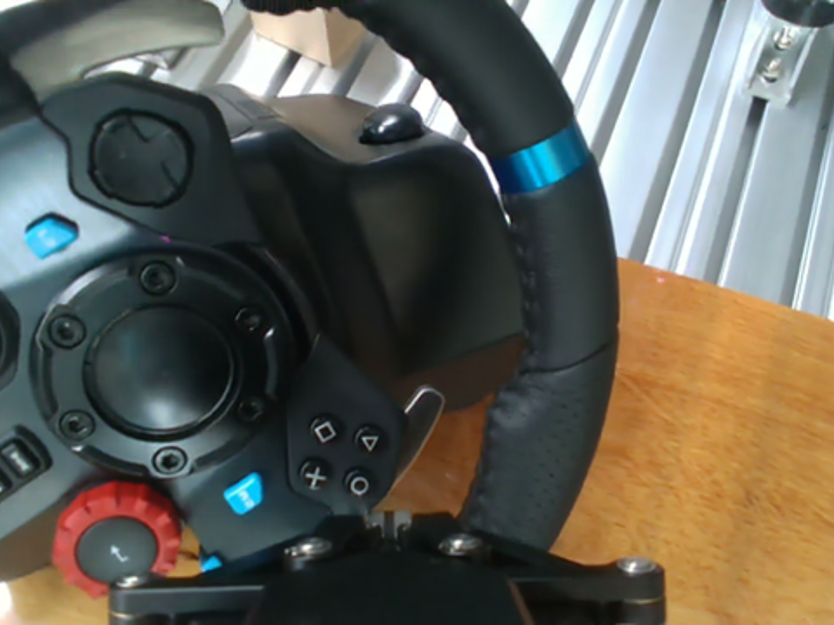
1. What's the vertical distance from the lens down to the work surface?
38 centimeters
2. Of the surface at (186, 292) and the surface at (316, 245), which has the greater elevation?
The surface at (186, 292)
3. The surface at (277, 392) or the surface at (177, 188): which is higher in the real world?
The surface at (177, 188)
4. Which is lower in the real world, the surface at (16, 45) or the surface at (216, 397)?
The surface at (216, 397)
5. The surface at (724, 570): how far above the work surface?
0 centimeters
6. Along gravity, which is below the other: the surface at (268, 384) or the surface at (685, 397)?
The surface at (685, 397)
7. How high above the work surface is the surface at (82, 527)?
16 centimeters
